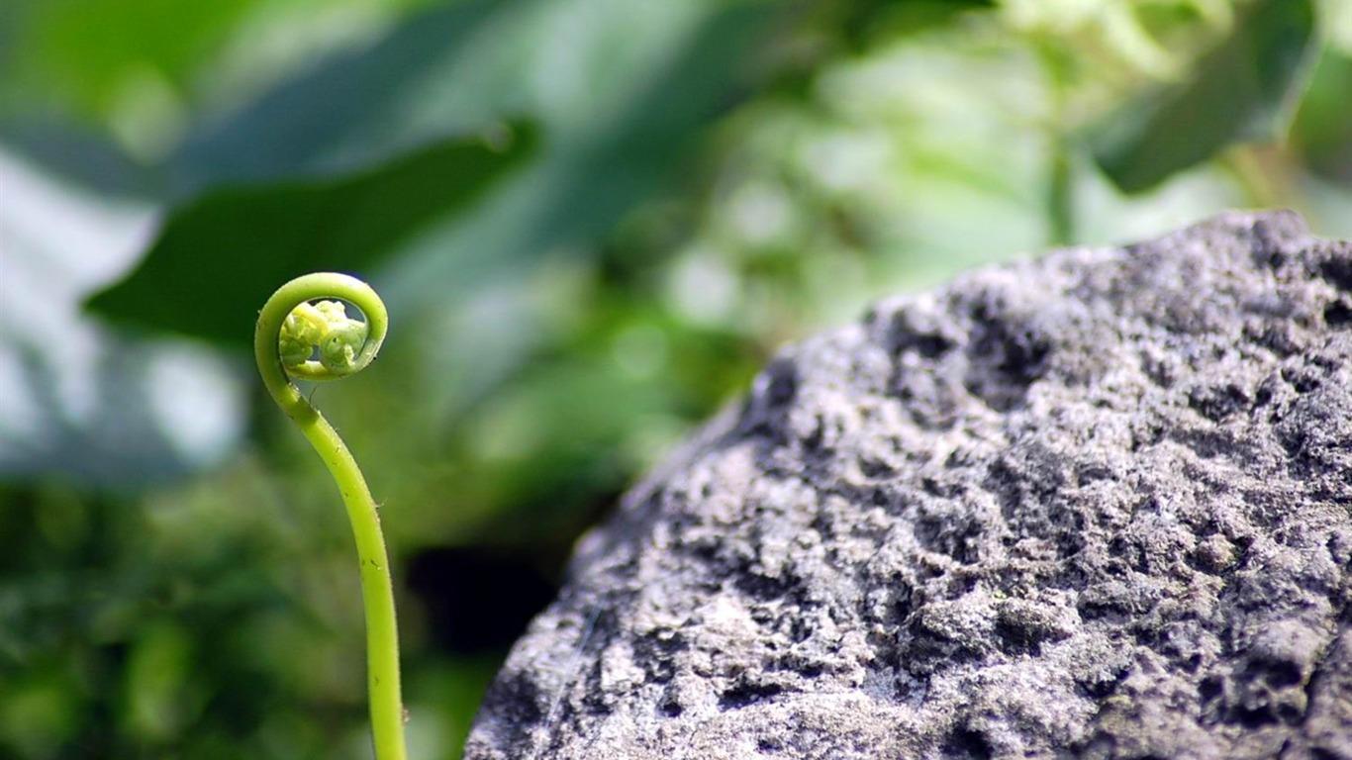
**Question:** How far would I have to move to get from the point at <231, 228> to the blurred green leaf located at <300, 235> in a straight line?
**Answer:** About 1.0 centimeters

**Question:** Which has the larger distance to the camera, the blurred green leaf located at <300, 235> or the point at <1215, 345>?
**Answer:** The blurred green leaf located at <300, 235>

**Question:** Along the viewing direction, how far away is the point at <768, 591>?
**Answer:** About 15.6 centimeters

**Question:** If you stretched a string from the point at <1154, 652> straight to the point at <768, 591>, how long would it be?
**Answer:** About 3.3 centimeters

**Question:** Tell me the distance between the camera and the point at <1154, 652>.
**Answer:** About 13.9 centimeters

**Question:** From where this photo was taken, how far away is the point at <231, 228>?
**Answer:** About 23.2 centimeters

